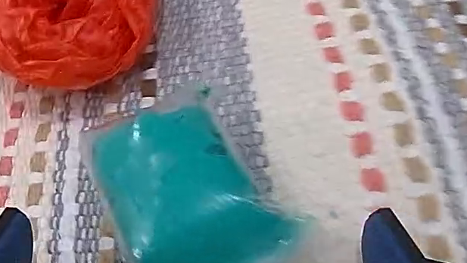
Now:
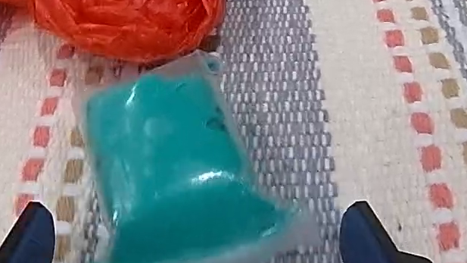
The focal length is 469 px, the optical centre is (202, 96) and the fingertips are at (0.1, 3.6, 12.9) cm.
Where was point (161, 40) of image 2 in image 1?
[95, 66]
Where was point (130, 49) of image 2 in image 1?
[70, 79]
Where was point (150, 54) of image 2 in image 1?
[89, 81]
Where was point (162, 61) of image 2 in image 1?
[104, 84]
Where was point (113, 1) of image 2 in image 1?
[48, 37]
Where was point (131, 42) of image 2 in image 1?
[69, 72]
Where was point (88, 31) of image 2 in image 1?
[30, 67]
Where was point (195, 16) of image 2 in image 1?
[125, 39]
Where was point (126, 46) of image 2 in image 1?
[66, 76]
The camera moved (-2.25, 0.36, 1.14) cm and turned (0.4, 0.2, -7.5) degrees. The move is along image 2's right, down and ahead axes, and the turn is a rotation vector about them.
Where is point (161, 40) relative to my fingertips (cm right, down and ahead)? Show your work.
Same point in image 1: (95, 66)
Lens distortion: small
Without the rotation = (95, 66) rotated by (-0.4, -0.2, 7.5) degrees = (98, 55)
Shift in x = 98 − 161 = -63 px
Pixels from centre = 98 − 202 = -104 px
Depth = (focal length × move right − pixels from centre × move ahead) / shift = (469 × (-2.25) − (-104) × 1.14) / (-63) = (-1055.25 − (-118.56)) / (-63) = -936.69 / (-63) = 14.9 cm
Right of the camera = (x − centre x) × depth / focal length = (161 − 202) × 14.9 / 469 = -1.3 cm
Down from the camera = (y − centre y) × depth / focal length = (40 − 96) × 14.9 / 469 = -1.8 cm
From the fingertips = (right, down, depth) − fingertips = (-1.3, -1.8, 14.9) − (0.1, 3.6, 12.9) = (-1.4, -5.4, 2.0) cm
If I closed now, would that point be between the fingertips? no
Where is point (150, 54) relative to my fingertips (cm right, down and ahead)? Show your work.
Same point in image 1: (89, 81)
Lens distortion: small
Without the rotation = (89, 81) rotated by (-0.4, -0.2, 7.5) degrees = (90, 70)
Shift in x = 90 − 150 = -60 px
Pixels from centre = 90 − 202 = -112 px
Depth = (focal length × move right − pixels from centre × move ahead) / shift = (469 × (-2.25) − (-112) × 1.14) / (-60) = (-1055.25 − (-127.68)) / (-60) = -927.57 / (-60) = 15.5 cm
Right of the camera = (x − centre x) × depth / focal length = (150 − 202) × 15.5 / 469 = -1.7 cm
Down from the camera = (y − centre y) × depth / focal length = (54 − 96) × 15.5 / 469 = -1.4 cm
From the fingertips = (right, down, depth) − fingertips = (-1.7, -1.4, 15.5) − (0.1, 3.6, 12.9) = (-1.8, -5.0, 2.6) cm
If I closed now, would that point be between the fingertips? no
